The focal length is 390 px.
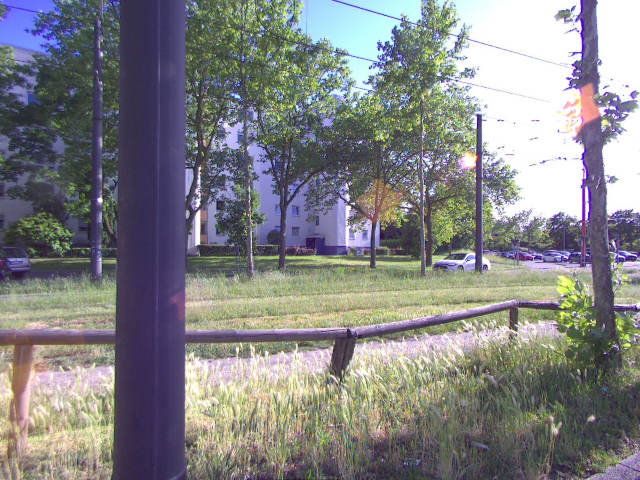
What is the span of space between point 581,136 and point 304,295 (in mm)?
7482

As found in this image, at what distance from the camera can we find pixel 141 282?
1056 cm

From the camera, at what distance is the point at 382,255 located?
46.9 m

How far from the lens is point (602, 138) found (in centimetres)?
449

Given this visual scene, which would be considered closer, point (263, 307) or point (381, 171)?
point (263, 307)

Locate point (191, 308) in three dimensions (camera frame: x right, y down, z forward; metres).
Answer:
(-2.54, 1.30, 7.67)

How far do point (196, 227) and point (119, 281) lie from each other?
2895 centimetres

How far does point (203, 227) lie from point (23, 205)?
1742cm

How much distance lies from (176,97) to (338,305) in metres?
7.44

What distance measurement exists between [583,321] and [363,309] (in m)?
4.56

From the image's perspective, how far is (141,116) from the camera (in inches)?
70.0

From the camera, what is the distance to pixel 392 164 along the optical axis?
30.5m

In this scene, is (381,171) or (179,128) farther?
(381,171)

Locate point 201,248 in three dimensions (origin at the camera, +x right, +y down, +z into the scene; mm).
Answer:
(-12241, 863, 40096)

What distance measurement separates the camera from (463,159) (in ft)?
96.5

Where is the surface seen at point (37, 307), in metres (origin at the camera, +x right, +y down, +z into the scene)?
(-6.04, 1.39, 8.21)

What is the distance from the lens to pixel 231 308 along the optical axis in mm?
8190

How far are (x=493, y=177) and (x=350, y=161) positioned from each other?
37.5 ft

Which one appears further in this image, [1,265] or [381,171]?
[381,171]

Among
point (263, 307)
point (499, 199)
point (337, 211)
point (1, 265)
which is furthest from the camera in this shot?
point (337, 211)

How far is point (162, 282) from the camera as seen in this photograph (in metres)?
13.1

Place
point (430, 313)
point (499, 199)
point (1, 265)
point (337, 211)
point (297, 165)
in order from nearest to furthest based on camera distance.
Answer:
point (430, 313)
point (1, 265)
point (297, 165)
point (499, 199)
point (337, 211)

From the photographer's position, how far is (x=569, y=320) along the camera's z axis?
15.3 feet
